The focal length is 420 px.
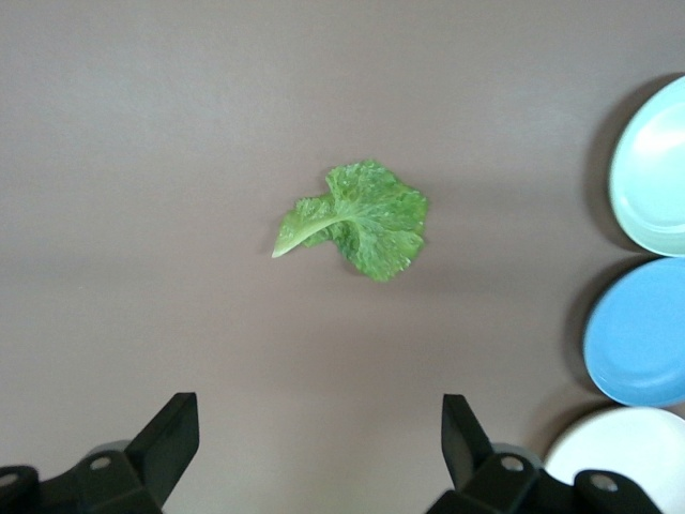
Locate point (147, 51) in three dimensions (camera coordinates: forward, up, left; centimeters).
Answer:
(40.3, 20.5, 19.5)

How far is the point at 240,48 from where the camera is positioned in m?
0.407

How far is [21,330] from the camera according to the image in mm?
474

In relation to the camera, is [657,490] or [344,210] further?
[657,490]

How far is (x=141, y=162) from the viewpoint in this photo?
43.1 centimetres

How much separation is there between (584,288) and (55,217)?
0.610 m

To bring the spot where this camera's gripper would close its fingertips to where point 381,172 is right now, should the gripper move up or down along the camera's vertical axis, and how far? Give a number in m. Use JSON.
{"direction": "up", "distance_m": 0.157}

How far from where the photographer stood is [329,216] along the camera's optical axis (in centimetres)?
43.9

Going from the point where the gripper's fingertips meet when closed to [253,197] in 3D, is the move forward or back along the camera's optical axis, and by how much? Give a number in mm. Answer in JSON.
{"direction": "forward", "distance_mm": 284}

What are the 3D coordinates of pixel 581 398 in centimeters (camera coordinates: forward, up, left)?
(54.3, -18.1, -31.1)

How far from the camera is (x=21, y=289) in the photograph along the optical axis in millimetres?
461

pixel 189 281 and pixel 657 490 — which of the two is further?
pixel 657 490

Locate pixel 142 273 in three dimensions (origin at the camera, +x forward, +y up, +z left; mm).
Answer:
(464, -13, 228)

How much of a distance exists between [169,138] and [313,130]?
0.148 metres

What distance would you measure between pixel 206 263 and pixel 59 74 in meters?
0.232

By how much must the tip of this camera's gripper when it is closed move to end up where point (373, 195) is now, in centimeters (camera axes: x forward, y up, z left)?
(27.9, 13.3, -3.9)

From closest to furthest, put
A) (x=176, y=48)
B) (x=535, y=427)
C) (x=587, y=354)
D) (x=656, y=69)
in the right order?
(x=176, y=48), (x=656, y=69), (x=587, y=354), (x=535, y=427)

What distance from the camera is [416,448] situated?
55.0cm

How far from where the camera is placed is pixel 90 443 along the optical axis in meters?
0.521

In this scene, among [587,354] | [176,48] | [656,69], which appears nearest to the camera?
[176,48]

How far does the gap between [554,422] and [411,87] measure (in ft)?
1.528

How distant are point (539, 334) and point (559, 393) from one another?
3.68 inches

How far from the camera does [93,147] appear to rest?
42.4cm

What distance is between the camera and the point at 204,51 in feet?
1.331

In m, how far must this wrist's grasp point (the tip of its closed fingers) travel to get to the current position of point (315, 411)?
0.385

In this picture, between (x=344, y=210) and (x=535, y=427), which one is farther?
(x=535, y=427)

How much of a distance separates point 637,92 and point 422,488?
552mm
